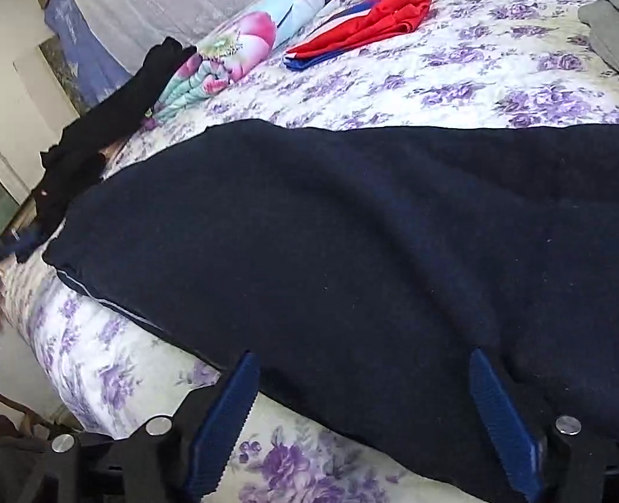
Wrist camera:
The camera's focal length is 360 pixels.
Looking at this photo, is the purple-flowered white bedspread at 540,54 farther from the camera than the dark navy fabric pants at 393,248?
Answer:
Yes
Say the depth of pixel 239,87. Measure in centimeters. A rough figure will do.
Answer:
Around 61cm.
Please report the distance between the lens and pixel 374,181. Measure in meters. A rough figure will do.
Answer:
Looks like 0.18m.
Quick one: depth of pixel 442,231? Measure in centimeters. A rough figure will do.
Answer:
Maybe 14cm.
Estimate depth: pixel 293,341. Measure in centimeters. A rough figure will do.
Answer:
Depth: 15cm.
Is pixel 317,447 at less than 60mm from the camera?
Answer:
No
